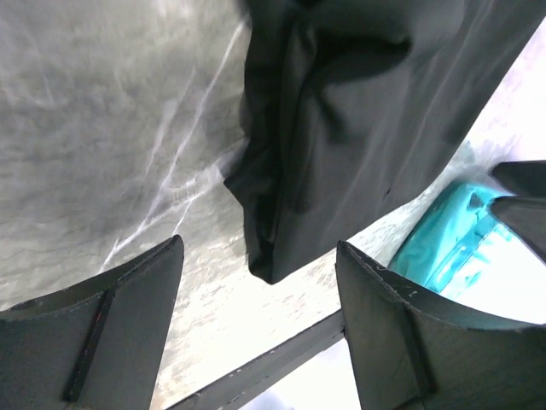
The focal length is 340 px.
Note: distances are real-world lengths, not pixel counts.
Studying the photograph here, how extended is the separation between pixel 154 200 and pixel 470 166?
0.51 m

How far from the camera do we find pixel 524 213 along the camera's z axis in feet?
0.69

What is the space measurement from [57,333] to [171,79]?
0.10 m

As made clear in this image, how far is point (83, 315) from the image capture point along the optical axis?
72 millimetres

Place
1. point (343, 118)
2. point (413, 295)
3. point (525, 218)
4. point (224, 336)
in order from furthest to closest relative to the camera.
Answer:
point (224, 336), point (525, 218), point (343, 118), point (413, 295)

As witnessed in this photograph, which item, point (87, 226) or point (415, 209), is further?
point (415, 209)

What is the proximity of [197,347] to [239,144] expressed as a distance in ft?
0.61

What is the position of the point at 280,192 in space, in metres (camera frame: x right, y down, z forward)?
(0.004, -0.007, 0.171)

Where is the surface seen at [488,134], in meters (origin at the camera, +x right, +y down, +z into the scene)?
(0.305, -0.102, 0.465)

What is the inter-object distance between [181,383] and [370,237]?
25.4cm

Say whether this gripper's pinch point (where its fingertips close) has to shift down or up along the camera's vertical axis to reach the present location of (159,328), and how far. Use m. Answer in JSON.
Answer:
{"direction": "down", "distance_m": 0.026}

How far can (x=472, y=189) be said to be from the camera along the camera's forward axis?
1.589 feet

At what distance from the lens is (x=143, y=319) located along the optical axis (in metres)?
0.10

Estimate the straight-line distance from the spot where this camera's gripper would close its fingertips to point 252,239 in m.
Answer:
0.07

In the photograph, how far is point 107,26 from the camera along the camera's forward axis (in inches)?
4.06

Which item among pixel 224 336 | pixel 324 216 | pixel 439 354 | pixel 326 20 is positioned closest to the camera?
pixel 439 354

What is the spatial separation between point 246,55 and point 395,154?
0.13 meters

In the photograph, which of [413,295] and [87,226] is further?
[87,226]

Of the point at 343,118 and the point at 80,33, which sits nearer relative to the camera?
the point at 80,33

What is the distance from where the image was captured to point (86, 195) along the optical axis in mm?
132

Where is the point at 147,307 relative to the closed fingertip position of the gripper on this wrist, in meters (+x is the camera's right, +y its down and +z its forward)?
(-0.034, 0.015, -0.042)

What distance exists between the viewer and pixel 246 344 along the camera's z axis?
1.132 ft

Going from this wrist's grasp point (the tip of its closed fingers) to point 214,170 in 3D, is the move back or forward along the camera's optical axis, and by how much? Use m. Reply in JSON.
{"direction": "forward", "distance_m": 0.020}

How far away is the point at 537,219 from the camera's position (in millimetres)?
210

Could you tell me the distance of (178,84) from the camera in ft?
0.43

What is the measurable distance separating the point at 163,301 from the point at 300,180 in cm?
7.6

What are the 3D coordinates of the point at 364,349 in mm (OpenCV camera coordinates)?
(29, 45, 104)
